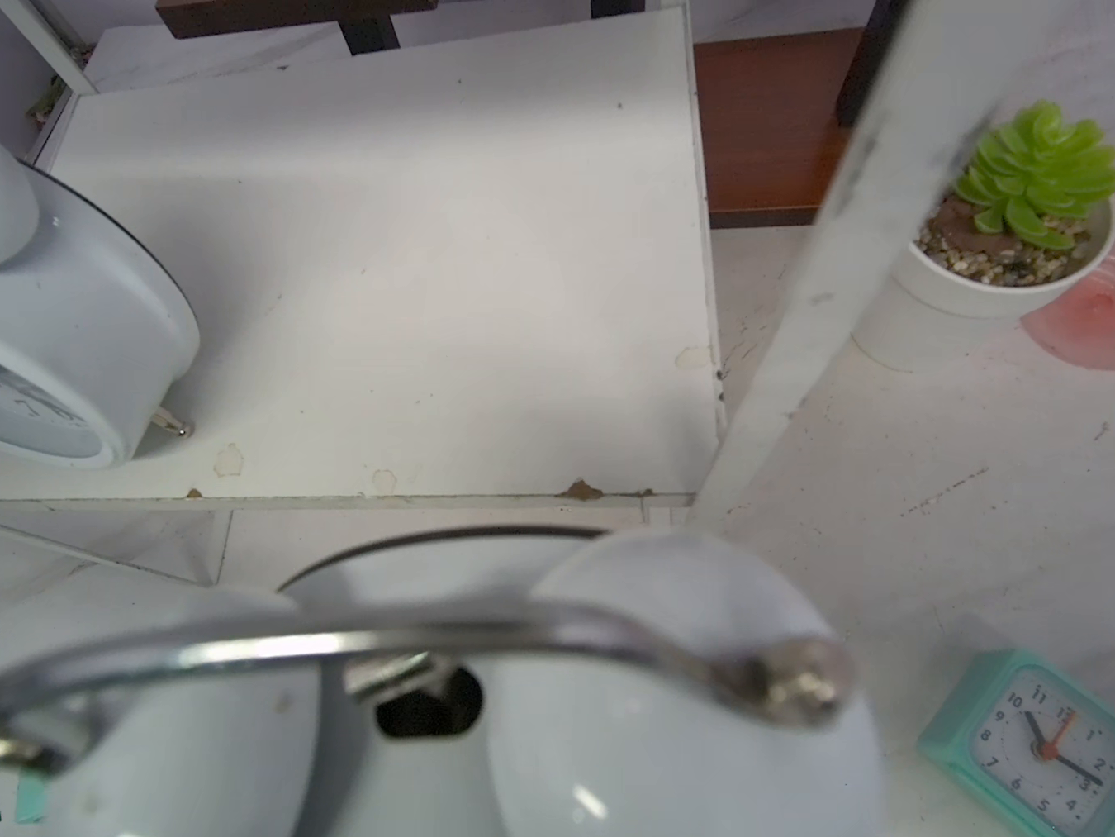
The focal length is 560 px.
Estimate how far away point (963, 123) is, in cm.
5.1
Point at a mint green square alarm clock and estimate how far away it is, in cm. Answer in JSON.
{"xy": [1023, 738], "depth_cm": 24.4}
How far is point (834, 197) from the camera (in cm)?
6.2
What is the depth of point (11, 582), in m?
0.386
